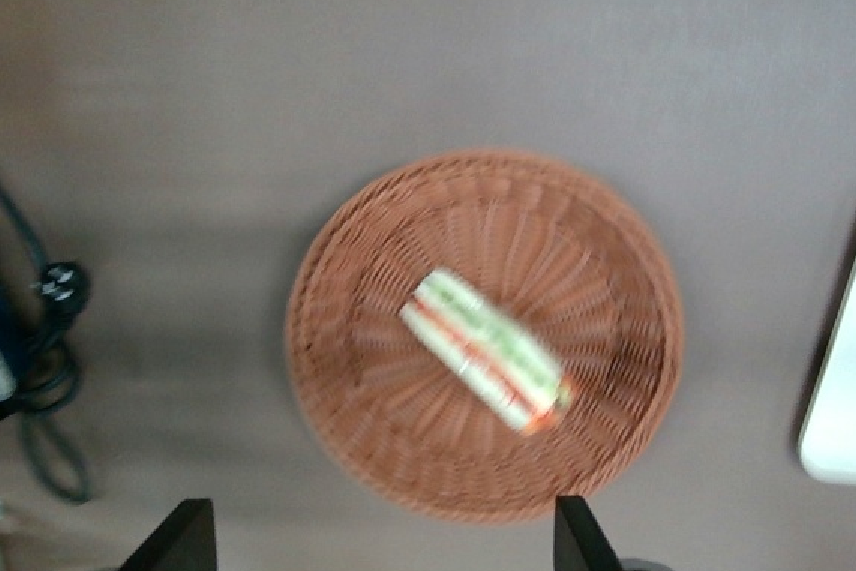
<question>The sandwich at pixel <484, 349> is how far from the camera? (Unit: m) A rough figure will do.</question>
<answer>0.39 m</answer>
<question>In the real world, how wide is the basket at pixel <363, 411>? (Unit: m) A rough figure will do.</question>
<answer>0.29 m</answer>
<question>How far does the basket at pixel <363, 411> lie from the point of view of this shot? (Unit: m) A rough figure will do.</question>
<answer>0.48 m</answer>
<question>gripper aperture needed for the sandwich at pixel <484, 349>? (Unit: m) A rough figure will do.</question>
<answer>0.06 m</answer>
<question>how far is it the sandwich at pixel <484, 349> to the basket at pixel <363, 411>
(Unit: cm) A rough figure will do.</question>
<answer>15 cm</answer>
